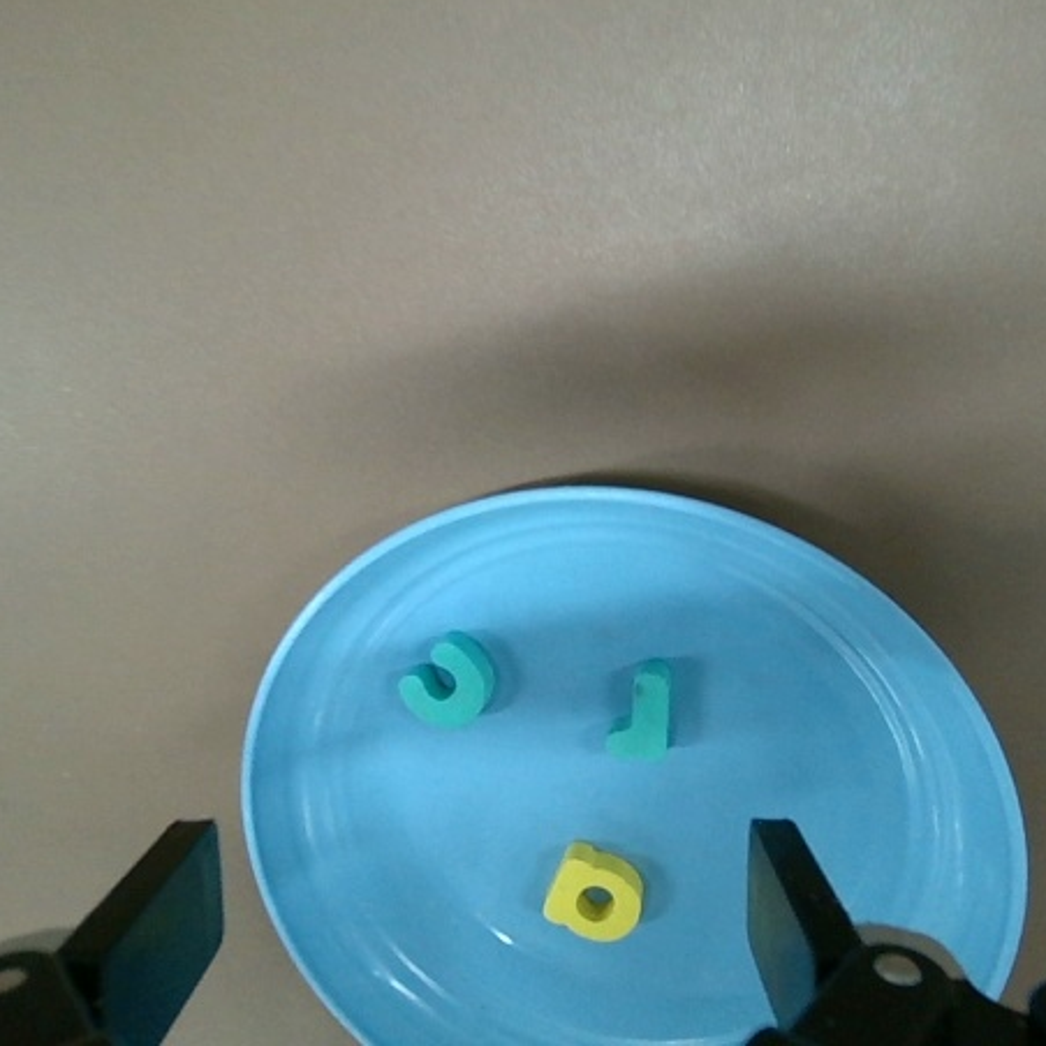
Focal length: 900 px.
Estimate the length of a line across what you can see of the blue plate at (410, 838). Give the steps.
Real span ~ 18.7 cm
Edge pixels: (246, 765), (1005, 765)
Span in the image = 1005 - 246 = 759 px
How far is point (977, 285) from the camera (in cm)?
19.3
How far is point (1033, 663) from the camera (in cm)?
21.1
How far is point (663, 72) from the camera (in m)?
0.194
